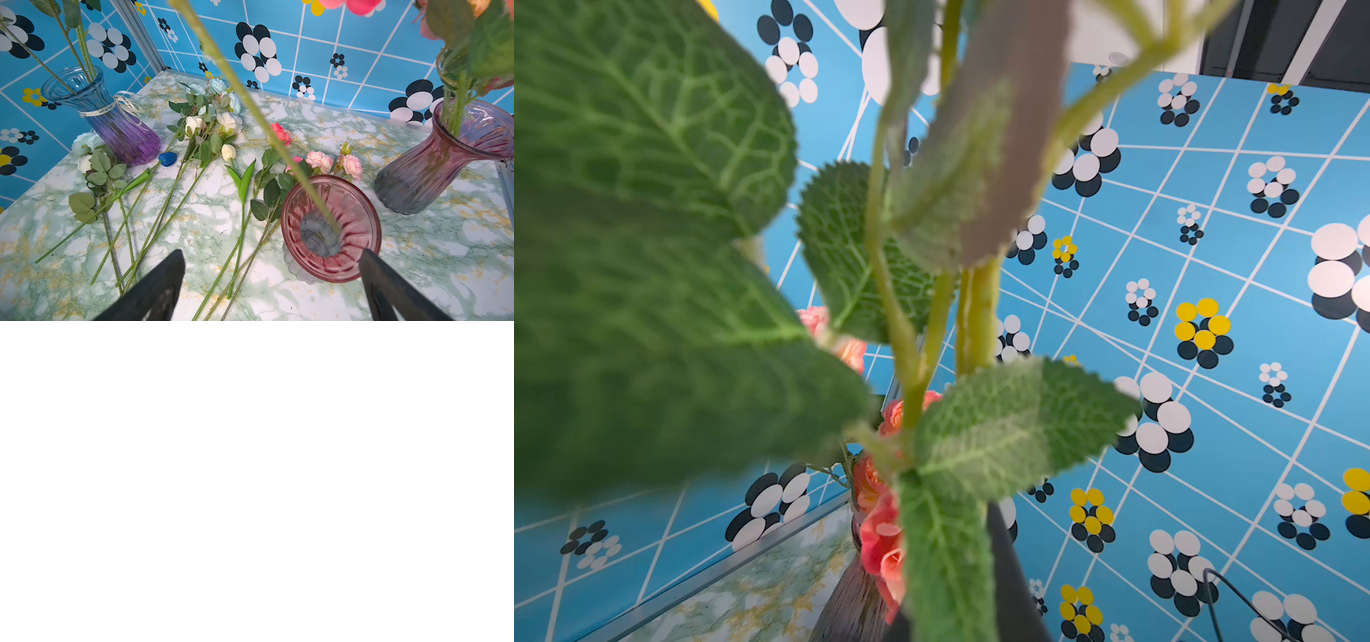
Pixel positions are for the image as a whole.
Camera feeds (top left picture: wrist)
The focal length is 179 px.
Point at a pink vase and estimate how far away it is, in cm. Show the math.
Pixel: (290, 222)
Edges: (300, 264), (360, 190)
Span in pixels = √((360 - 300)² + (264 - 190)²) = 95 px
Physical span ≈ 9.8 cm
Distance from the camera = focal length × physical span / span in pixels = 179 × 9.8 / 95 = 18.5 cm
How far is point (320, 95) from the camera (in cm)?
60.1
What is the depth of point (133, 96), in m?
0.664
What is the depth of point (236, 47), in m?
0.587
